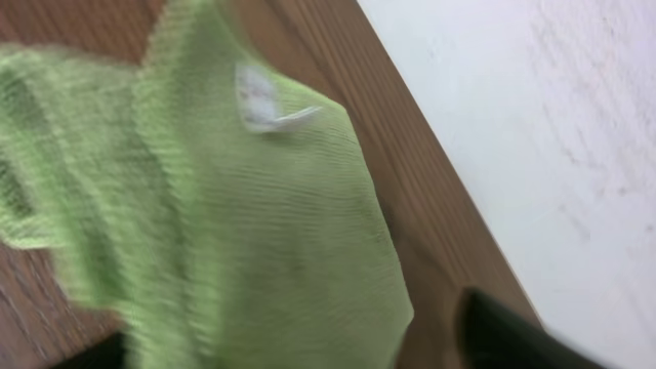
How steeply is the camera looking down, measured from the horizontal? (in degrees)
54°

